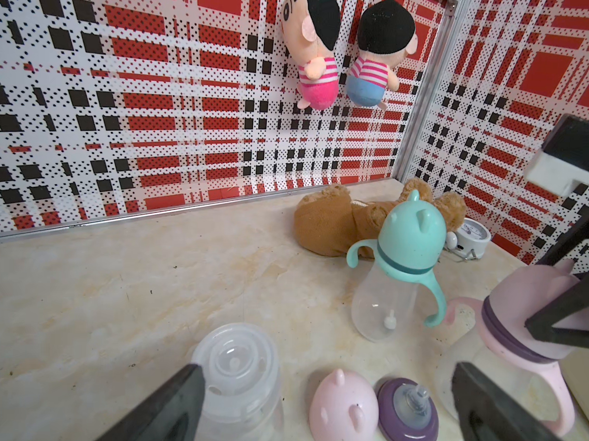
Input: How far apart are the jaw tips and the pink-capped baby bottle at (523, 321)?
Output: 0.203 meters
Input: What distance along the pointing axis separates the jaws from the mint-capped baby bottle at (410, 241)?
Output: 0.167 meters
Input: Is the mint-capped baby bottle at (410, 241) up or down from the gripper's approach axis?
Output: Down
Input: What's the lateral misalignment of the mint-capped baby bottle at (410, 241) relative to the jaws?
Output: Right: 0.085 meters
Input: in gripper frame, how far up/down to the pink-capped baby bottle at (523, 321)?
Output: Down: 0.073 meters
